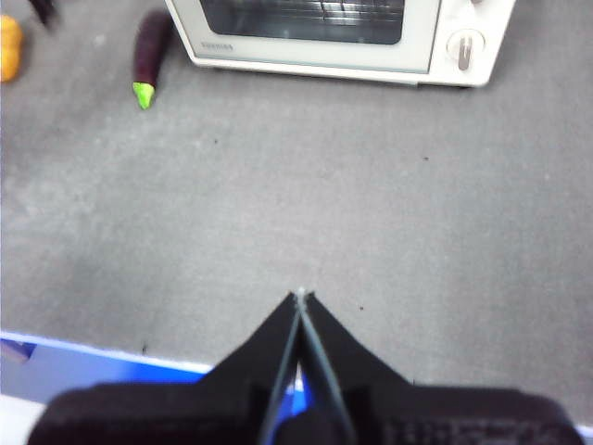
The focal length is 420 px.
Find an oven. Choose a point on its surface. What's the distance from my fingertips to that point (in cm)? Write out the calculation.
Where the fingertips would meet: pixel (303, 301), depth ≈ 13.4 cm
Oven: pixel (306, 57), depth ≈ 49.5 cm
Forward = object depth − fingertip depth = 49.5 − 13.4 = 36.1 cm
Right of the fingertips ≈ 0.3 cm
Down from the fingertips ≈ -21.9 cm
Distance = √(forward² + right² + down²) = √(36.1² + 0.3² + (-21.9)²) = 42.2 cm
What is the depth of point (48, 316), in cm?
41.8
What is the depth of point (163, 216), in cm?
46.2
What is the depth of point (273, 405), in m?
0.080
